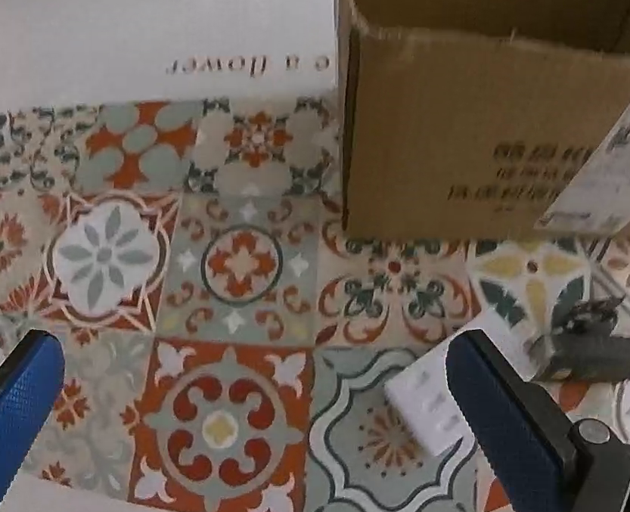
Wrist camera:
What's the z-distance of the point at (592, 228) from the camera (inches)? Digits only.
10.4
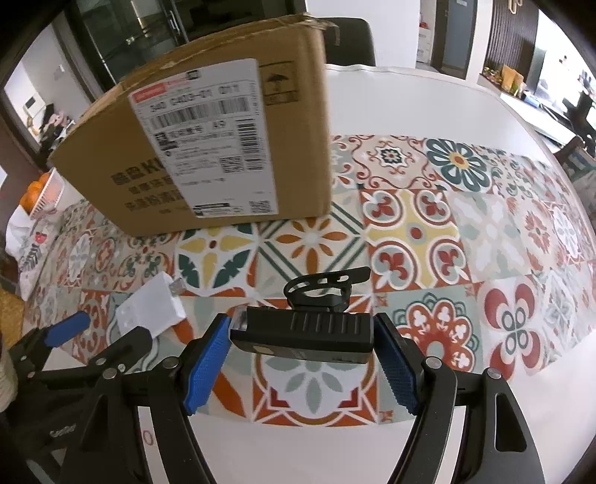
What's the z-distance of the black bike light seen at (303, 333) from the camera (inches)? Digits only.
4.0
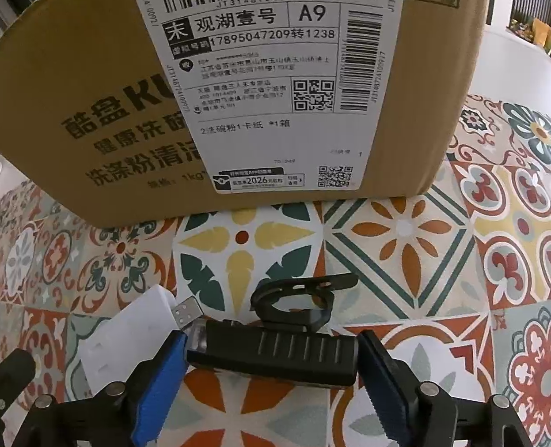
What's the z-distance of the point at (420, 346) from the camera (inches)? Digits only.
4.2
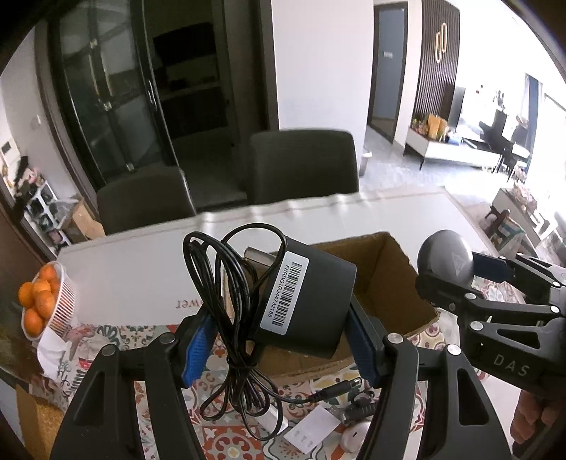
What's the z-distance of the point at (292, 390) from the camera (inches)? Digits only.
11.2
